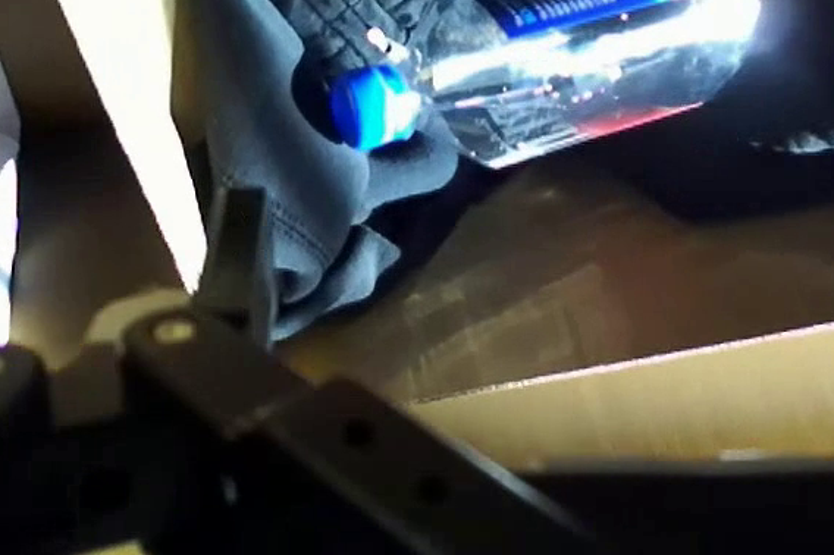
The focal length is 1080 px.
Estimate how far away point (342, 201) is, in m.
0.42
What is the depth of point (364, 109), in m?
0.41
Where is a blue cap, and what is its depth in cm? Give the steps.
Pixel: (370, 96)
Opposite edges: (332, 117), (419, 95)
Apparent span = sqrt((419 - 332)**2 + (117 - 95)**2) = 90 px
True span ~ 3.4 cm
Depth = focal length * true span / apparent span = 1080 * 3.4 / 90 = 40.8 cm
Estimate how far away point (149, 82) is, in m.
0.37
